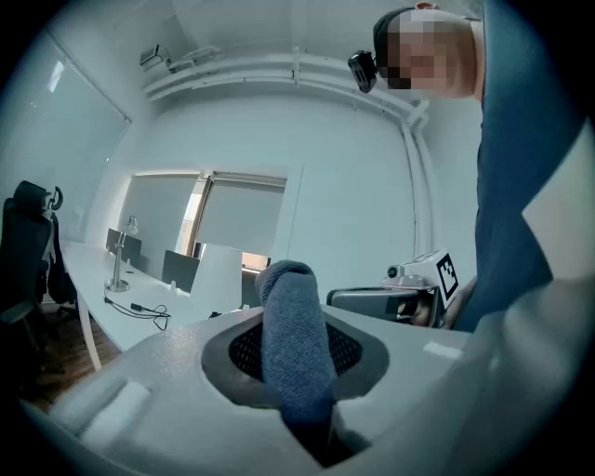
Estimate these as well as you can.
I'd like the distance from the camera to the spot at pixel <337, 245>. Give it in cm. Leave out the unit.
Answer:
89.3
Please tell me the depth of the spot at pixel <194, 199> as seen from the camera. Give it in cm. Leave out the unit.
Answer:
114.3
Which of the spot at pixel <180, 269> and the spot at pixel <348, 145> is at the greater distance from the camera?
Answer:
spot at pixel <348, 145>
